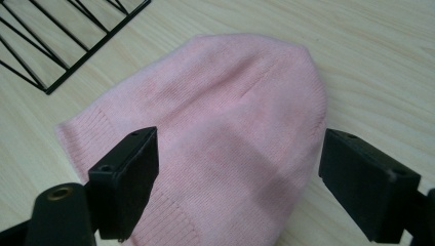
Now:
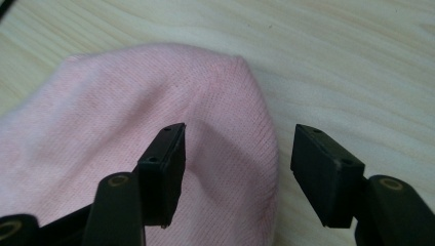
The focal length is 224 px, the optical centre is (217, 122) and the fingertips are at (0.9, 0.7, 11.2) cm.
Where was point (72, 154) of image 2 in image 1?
[188, 92]
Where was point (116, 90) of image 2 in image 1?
[226, 55]
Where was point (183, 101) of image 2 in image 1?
[265, 67]
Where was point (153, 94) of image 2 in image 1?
[247, 61]
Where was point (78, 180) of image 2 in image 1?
[182, 114]
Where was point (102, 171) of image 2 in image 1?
[198, 110]
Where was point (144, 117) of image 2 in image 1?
[238, 75]
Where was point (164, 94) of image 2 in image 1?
[254, 62]
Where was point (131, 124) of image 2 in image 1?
[230, 79]
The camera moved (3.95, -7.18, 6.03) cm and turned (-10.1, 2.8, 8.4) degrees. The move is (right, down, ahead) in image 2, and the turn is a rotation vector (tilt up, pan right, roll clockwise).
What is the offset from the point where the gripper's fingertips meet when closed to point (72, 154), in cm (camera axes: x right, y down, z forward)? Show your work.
In image 1: (188, 92)
Lens distortion: small
Corrected for the turn = (188, 92) rotated by (10.1, -2.8, -8.4) degrees = (168, 56)
Shift in y = 56 - 154 = -98 px
Pixels from centre = 56 - 122 = -66 px
Depth = (focal length × move down - pixels from centre × move ahead) / shift = (224 × (-7.18) - (-66) × 6.03) / (-98) = (-1608.32 - (-397.98)) / (-98) = -1210.34 / (-98) = 12.4 cm
Right of the camera = (x - centre x) × depth / focal length = (72 - 217) × 12.4 / 224 = -8.0 cm
Down from the camera = (y - centre y) × depth / focal length = (154 - 122) × 12.4 / 224 = 1.8 cm
Offset = (right, down, depth) - fingertips = (-8.0, 1.8, 12.4) - (0.9, 0.7, 11.2) = (-8.9, 1.1, 1.2) cm
Would closing now pinch that exact spot? no
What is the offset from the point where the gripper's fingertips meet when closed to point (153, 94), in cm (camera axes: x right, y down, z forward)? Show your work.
In image 1: (247, 61)
Lens distortion: small
Corrected for the turn = (247, 61) rotated by (10.1, -2.8, -8.4) degrees = (225, 13)
Shift in y = 13 - 94 = -81 px
Pixels from centre = 13 - 122 = -109 px
Depth = (focal length × move down - pixels from centre × move ahead) / shift = (224 × (-7.18) - (-109) × 6.03) / (-81) = (-1608.32 - (-657.27)) / (-81) = -951.05 / (-81) = 11.7 cm
Right of the camera = (x - centre x) × depth / focal length = (153 - 217) × 11.7 / 224 = -3.3 cm
Down from the camera = (y - centre y) × depth / focal length = (94 - 122) × 11.7 / 224 = -1.5 cm
Offset = (right, down, depth) - fingertips = (-3.3, -1.5, 11.7) - (0.9, 0.7, 11.2) = (-4.2, -2.2, 0.5) cm
Would closing now pinch that exact spot? no
